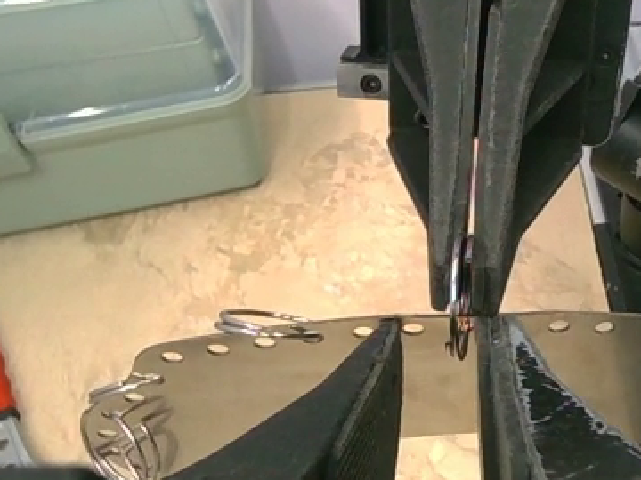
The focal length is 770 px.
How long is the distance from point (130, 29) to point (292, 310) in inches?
9.11

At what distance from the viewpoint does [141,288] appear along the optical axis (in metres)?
0.644

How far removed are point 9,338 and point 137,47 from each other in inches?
9.47

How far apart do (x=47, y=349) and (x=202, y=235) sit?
0.458 feet

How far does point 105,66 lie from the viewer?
1.929 feet

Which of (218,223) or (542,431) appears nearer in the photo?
(542,431)

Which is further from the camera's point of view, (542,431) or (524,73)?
(524,73)

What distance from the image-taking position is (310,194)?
67.6cm

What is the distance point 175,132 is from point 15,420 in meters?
0.230

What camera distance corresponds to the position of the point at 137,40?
576mm

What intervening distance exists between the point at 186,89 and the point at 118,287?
6.51 inches

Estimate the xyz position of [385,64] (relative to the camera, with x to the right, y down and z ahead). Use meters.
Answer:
(0.018, -0.048, 0.209)

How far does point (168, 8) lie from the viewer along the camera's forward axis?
560mm

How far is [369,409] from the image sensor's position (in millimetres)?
100

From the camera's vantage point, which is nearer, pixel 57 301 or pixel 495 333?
pixel 495 333

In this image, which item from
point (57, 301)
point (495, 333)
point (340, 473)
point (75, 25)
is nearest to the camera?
point (340, 473)

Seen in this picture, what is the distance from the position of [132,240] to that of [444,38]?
559mm

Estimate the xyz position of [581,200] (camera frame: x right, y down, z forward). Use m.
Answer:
(0.216, -0.033, 0.608)

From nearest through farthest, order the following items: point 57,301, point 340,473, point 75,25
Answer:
point 340,473 < point 75,25 < point 57,301

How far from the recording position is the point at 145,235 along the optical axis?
68.2 centimetres

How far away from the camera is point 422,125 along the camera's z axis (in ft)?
0.633

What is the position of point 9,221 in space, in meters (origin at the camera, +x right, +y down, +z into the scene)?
(-0.247, -0.017, 0.694)

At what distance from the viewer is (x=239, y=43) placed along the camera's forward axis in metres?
0.626
